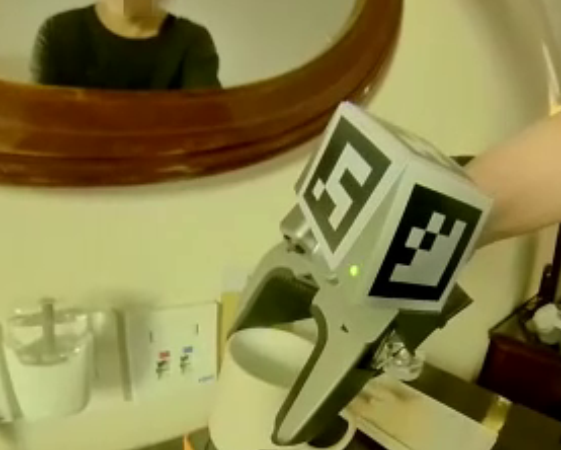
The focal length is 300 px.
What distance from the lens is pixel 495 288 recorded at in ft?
3.16

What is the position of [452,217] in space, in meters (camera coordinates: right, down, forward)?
(0.076, -0.006, 0.131)

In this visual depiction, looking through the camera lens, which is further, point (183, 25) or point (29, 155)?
point (183, 25)

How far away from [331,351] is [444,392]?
36.3 cm

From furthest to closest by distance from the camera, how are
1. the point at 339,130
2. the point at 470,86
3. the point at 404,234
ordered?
the point at 470,86, the point at 339,130, the point at 404,234

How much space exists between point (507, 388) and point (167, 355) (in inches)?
48.88

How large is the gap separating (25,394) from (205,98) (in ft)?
0.83

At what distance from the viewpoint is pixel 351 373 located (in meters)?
0.15

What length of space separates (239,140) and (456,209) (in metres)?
0.18

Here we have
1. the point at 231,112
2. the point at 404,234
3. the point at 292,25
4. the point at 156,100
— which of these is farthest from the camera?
the point at 292,25

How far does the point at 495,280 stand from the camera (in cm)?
94.7

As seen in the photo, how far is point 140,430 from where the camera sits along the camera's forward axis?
0.23m

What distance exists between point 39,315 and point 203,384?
0.18 metres

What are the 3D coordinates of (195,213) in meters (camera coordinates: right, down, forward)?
(-0.075, -0.011, 0.270)

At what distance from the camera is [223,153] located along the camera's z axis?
0.26 meters

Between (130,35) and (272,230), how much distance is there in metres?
0.22

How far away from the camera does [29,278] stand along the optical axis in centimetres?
18.4

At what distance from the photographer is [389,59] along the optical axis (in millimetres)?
437

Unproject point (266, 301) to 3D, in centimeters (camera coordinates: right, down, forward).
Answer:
(-1.1, 6.0, 23.9)

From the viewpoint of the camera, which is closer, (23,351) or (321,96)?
(23,351)

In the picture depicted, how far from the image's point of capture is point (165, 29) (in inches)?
9.18

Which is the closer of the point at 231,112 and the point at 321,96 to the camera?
the point at 231,112

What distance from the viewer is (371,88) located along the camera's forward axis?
390 mm
